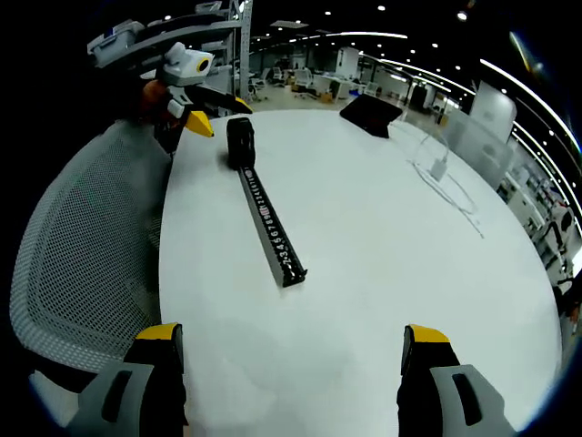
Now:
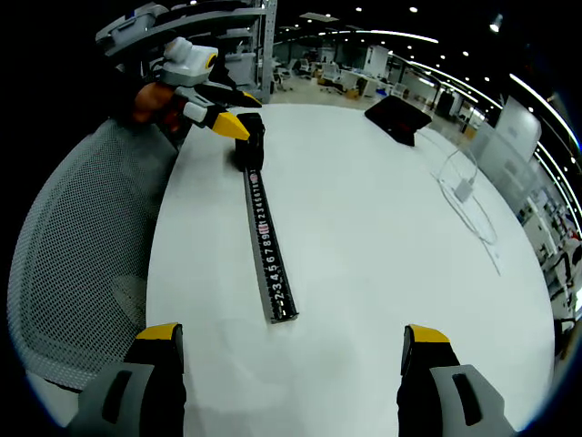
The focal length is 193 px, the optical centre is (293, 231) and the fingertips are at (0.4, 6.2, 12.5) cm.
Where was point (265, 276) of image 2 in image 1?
[273, 254]
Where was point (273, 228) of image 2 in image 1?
[273, 211]
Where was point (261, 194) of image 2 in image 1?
[257, 185]
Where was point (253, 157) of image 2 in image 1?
[246, 157]
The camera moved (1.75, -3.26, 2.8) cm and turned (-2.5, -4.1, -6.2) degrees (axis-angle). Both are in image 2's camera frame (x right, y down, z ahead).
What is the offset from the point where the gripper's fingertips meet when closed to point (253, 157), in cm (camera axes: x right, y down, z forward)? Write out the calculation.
Same point in image 1: (246, 157)
Lens distortion: small
Without the rotation = (246, 157) rotated by (2.5, 4.1, 6.2) degrees = (268, 144)
Disparity in x = 268 - 253 = 15 px
Pixels from centre = 268 - 293 = -25 px
Depth = (focal length * move right - pixels from centre * move ahead) / disparity = (193 * 1.75 - (-25) * 2.8) / 15 = (337.75 - (-70)) / 15 = 407.75 / 15 = 27.2 cm
Right of the camera ~ -6.0 cm
Down from the camera ~ -11.3 cm
Offset = (right, down, depth) - fingertips = (-6.0, -11.3, 27.2) - (0.4, 6.2, 12.5) = (-6.4, -17.5, 14.7) cm
Would the fingertips close on that exact spot? no
